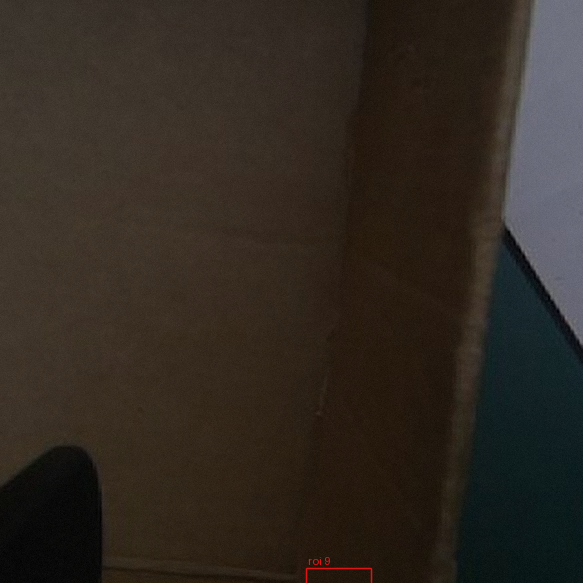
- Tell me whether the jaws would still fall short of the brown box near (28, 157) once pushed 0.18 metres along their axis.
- no
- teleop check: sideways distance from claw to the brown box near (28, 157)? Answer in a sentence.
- It's 0.069 metres left.
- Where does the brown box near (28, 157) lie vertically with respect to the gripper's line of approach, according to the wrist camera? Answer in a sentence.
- Moving 0.027 metres up aligns it.
